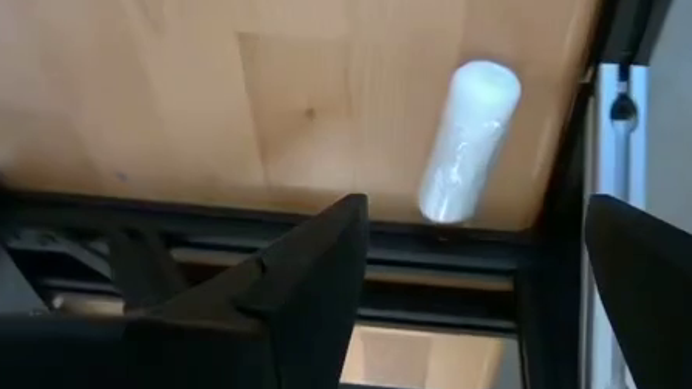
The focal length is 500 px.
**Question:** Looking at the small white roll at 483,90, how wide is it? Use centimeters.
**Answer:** 3.2 cm

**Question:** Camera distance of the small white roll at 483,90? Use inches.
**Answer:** 8.5 in

